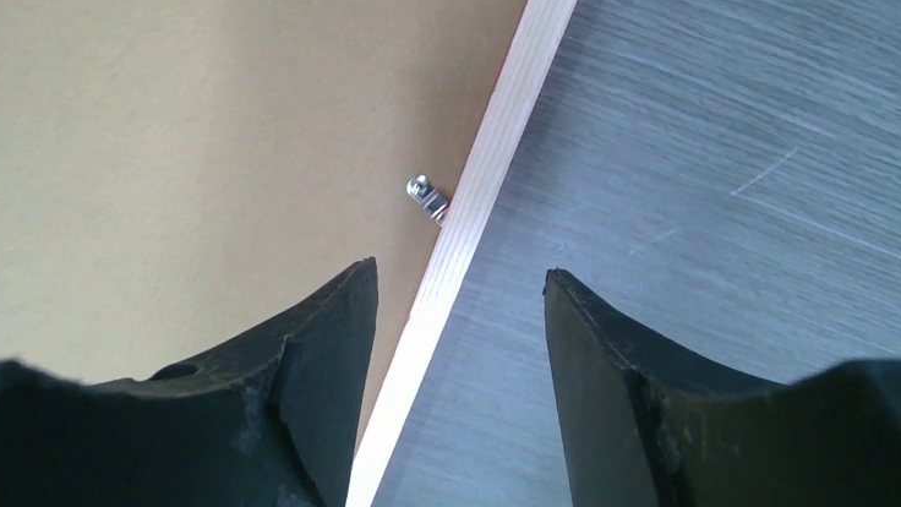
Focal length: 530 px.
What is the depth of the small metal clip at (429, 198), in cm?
20.6
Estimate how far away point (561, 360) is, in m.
0.117
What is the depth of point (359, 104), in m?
0.191
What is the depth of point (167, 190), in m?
0.204
